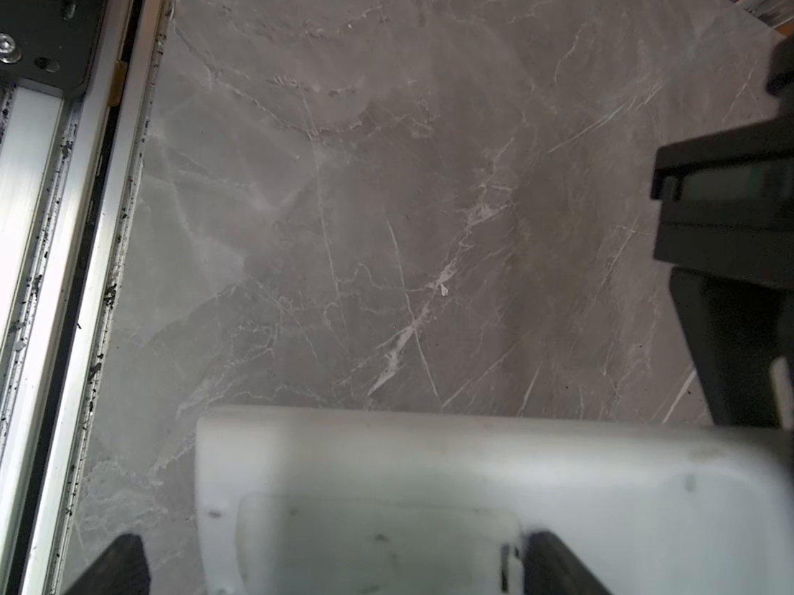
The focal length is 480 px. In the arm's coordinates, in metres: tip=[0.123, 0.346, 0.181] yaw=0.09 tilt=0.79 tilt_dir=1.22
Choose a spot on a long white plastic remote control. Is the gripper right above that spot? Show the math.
Long white plastic remote control: pixel (639, 513)
Where the gripper would land: (328, 551)
Offset right in the picture ≈ 0.049 m
Offset up in the picture ≈ 0.009 m
Picture right, in the arm's axes = (cos(yaw), sin(yaw)) = (cos(0.09), sin(0.09)) = (0.996, 0.090)
Picture up, in the arm's axes = (-sin(yaw), cos(yaw)) = (-0.090, 0.996)
Move = offset right * picture right + offset up * picture up = 0.049 * (0.996, 0.090) + 0.009 * (-0.090, 0.996) = (0.048, 0.013) m
Target = tip + move = (0.123, 0.346) + (0.048, 0.013) = (0.171, 0.359) m
Distance to move = sqrt(0.048^2 + 0.013^2) = 0.050 m
Lined up (within 0.02 m)? 0.050 >= 0.02, so no
